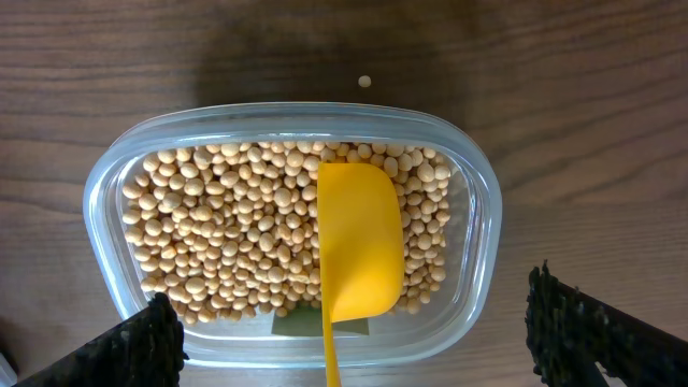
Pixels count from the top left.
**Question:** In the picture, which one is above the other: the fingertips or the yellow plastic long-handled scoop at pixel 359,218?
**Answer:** the yellow plastic long-handled scoop at pixel 359,218

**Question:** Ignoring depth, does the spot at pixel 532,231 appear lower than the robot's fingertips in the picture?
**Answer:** no

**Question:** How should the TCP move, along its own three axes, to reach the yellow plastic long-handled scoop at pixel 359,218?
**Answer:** right 0.007 metres, up 0.006 metres, forward 0.045 metres

